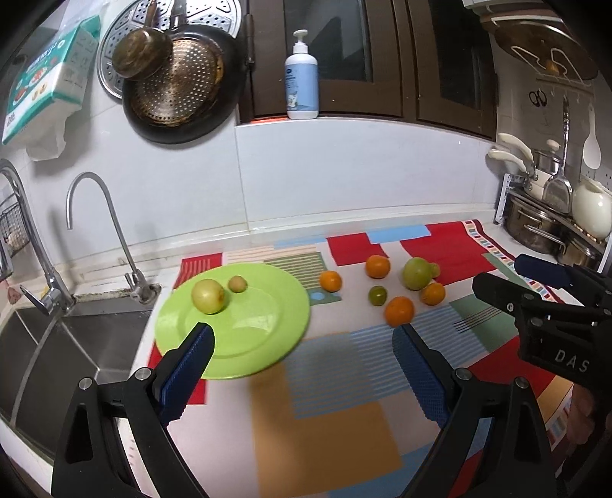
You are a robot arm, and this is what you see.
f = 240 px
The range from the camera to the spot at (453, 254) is 16.3 in.
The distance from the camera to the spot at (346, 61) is 14.5 in.
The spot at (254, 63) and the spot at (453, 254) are 22.1 in apart.
